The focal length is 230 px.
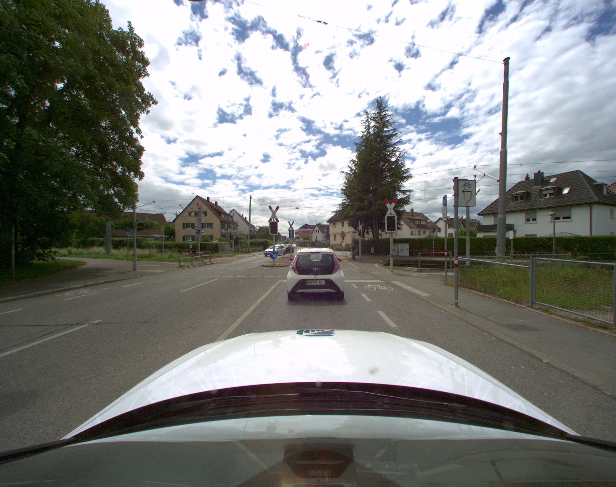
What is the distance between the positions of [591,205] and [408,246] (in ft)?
69.2

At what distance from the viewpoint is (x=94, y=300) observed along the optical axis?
22.1 feet

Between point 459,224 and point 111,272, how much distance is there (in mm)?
74279

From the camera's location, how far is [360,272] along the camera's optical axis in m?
13.7

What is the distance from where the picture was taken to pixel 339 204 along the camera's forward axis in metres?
27.0

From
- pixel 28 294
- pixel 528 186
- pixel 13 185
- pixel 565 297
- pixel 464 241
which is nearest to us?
pixel 565 297

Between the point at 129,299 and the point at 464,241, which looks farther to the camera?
the point at 464,241

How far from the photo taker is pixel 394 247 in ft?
85.1

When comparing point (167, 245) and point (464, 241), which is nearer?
point (464, 241)

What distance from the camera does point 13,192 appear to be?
27.2 ft

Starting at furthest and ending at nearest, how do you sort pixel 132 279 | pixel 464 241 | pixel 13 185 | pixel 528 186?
pixel 528 186
pixel 464 241
pixel 132 279
pixel 13 185

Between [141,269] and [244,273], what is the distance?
24.0ft

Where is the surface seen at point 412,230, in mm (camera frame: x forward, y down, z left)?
(56776, -2820, -24628)

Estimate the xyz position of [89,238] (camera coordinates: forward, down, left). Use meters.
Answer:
(49.53, -0.73, 47.96)

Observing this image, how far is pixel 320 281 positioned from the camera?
622 centimetres

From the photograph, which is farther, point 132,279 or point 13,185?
point 132,279

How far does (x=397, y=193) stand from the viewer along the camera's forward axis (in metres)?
28.0

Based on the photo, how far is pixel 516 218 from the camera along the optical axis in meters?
32.1

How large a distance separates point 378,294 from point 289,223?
23.2m

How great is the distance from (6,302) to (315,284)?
9.16 metres

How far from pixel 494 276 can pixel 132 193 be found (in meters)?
19.5

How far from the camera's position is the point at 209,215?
53.8m

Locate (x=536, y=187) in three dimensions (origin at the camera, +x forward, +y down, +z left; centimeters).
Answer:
(3231, -759, -3147)
